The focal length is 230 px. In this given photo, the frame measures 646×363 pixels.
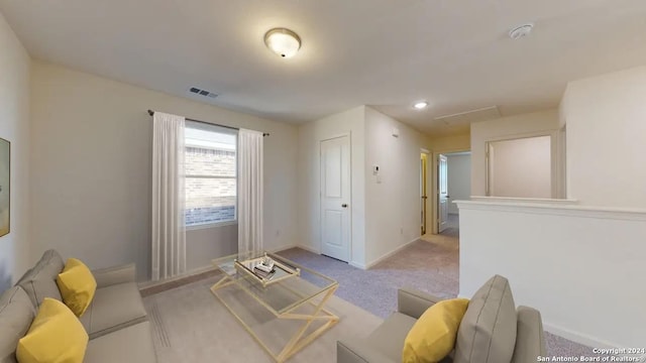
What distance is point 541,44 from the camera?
2.00 metres

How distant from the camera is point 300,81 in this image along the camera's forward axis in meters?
2.72

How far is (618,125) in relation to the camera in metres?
2.50

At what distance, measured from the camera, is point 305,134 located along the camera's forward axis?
4633mm

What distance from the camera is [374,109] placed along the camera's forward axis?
12.5 ft

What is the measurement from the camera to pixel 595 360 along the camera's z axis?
173cm

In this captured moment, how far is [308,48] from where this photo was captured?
81.9 inches

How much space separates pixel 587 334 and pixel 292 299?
2414mm

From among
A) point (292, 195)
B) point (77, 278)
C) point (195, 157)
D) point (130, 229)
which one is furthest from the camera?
point (292, 195)

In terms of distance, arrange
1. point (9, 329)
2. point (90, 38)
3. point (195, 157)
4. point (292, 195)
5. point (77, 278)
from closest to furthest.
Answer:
point (9, 329) → point (77, 278) → point (90, 38) → point (195, 157) → point (292, 195)

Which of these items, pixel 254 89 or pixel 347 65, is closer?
pixel 347 65

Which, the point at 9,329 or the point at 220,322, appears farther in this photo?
the point at 220,322

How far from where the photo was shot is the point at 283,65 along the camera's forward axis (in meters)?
2.36

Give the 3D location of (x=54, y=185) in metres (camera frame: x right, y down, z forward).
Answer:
(-2.78, 0.04, 2.42)

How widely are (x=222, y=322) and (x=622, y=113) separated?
461cm

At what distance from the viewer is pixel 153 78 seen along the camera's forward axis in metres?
2.66

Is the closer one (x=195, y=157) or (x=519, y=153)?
(x=195, y=157)

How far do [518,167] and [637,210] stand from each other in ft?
13.3

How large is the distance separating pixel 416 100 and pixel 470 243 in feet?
6.67

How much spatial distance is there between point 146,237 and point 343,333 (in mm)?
2671

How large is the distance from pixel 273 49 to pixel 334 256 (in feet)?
10.7

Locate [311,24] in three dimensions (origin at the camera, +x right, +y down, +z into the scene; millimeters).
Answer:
(-88, -1184, 1767)

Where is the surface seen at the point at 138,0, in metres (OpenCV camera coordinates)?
(-1.22, -1.20, 1.55)
